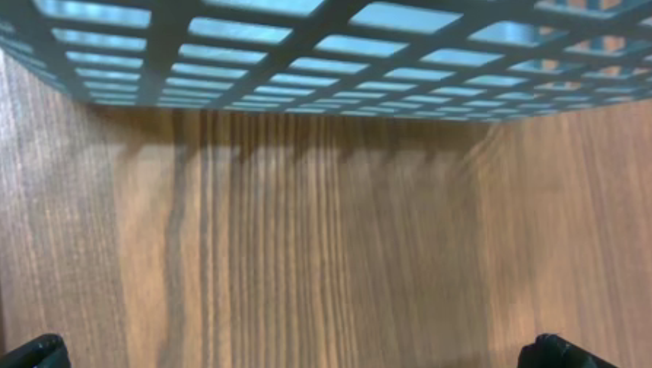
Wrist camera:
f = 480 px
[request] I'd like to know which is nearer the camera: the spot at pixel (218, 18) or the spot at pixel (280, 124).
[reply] The spot at pixel (218, 18).
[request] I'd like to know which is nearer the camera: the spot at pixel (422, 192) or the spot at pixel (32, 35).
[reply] The spot at pixel (32, 35).
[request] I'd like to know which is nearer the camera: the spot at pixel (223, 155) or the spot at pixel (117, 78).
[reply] The spot at pixel (117, 78).
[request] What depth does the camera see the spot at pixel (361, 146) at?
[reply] Approximately 35.5 cm.
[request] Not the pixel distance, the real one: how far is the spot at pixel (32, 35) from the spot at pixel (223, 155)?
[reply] Approximately 17.9 cm.
